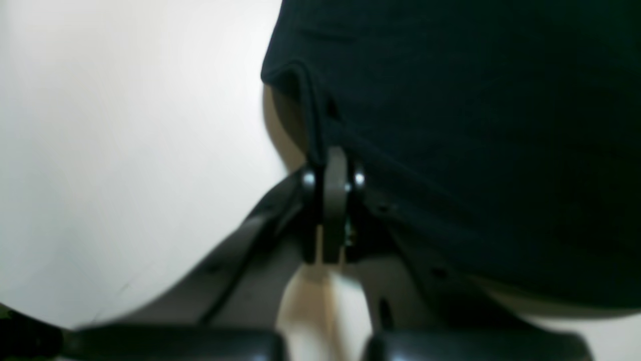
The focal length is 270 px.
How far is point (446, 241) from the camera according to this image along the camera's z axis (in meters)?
0.151

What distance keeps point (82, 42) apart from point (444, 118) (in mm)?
242

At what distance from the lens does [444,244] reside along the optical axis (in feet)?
0.493

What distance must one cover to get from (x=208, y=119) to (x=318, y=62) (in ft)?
0.255

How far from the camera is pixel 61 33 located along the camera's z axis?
0.179 meters

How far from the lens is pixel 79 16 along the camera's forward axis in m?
0.182

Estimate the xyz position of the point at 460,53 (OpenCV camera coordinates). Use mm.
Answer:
(88, -84, 177)

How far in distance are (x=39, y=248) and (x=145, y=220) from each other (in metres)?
0.062

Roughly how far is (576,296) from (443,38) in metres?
0.172

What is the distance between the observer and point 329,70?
16.9 cm

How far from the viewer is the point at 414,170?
15.9cm

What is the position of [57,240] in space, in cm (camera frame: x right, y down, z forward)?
(-15.6, 3.3, 15.5)

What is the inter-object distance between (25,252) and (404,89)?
0.802 ft

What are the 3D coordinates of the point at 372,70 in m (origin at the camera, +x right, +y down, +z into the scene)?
(0.030, -0.071, 0.172)

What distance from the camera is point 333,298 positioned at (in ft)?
0.500

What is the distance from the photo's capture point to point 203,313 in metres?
0.050

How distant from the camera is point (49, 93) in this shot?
17.2 centimetres

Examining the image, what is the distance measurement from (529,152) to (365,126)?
0.103 metres
